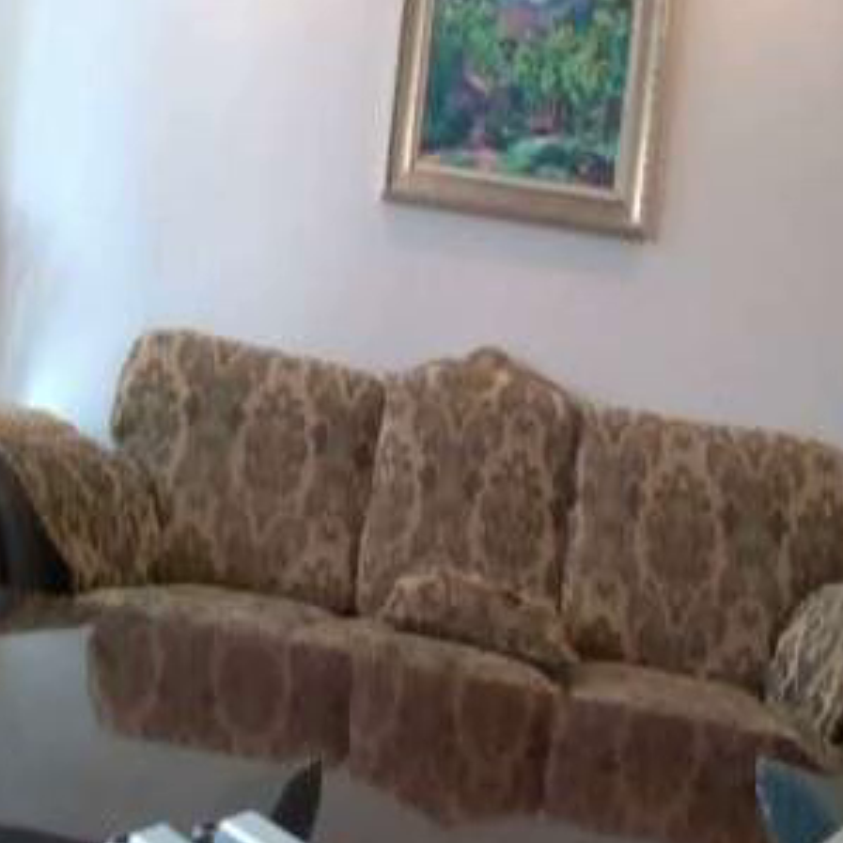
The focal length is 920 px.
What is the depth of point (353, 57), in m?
2.84
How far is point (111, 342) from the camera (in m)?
2.88
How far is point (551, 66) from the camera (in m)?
2.79
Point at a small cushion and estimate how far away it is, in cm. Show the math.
Location: (449, 604)
Opposite edges: (394, 589), (564, 638)
Apparent size = √((564 - 394)² + (638 - 589)²) = 177 px
Actual size ≈ 38.2 cm
Depth = focal length · actual size / apparent size = 920 · 38.2 / 177 = 198.6 cm
